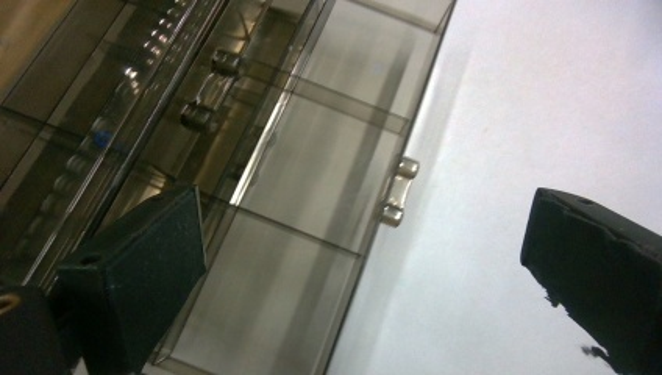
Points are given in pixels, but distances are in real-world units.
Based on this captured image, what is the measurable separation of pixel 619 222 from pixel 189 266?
9.5cm

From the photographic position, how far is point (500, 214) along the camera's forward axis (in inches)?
8.14

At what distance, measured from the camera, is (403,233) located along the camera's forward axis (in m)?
0.203

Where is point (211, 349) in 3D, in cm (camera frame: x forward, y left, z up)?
(18.5, 6.6, -8.9)

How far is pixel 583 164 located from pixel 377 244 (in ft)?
0.472

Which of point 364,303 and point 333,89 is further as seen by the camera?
point 333,89

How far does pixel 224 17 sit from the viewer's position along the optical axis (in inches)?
5.14

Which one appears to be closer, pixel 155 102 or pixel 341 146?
pixel 155 102

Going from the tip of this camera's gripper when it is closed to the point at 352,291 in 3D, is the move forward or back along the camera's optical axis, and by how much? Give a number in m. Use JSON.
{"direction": "forward", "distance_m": 0.081}

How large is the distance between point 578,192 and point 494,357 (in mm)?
114

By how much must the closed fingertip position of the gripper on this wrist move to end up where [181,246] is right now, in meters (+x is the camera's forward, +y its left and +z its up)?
(-0.035, 0.044, -0.006)

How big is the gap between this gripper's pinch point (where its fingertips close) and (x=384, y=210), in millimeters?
48

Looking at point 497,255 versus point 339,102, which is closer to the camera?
point 497,255

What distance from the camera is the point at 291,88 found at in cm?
22.4

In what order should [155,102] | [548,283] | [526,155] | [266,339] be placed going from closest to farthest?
[548,283]
[155,102]
[266,339]
[526,155]

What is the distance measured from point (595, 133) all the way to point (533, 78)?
54 mm

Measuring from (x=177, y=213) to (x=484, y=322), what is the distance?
7.10 inches

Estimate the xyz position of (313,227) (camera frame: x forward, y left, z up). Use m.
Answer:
(0.204, 0.011, -0.024)

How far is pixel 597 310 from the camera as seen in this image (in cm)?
6.9

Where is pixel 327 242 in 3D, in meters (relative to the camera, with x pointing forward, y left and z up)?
(0.201, 0.002, -0.033)

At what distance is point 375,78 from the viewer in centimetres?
23.2

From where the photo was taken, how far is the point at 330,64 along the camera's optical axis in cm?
23.5

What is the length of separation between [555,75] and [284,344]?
0.816 feet

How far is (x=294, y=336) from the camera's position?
0.187 metres

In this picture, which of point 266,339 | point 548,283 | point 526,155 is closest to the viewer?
point 548,283

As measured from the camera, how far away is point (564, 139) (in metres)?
0.220

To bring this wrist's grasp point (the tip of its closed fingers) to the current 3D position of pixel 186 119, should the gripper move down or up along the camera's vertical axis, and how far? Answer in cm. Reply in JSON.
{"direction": "up", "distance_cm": 3.3}
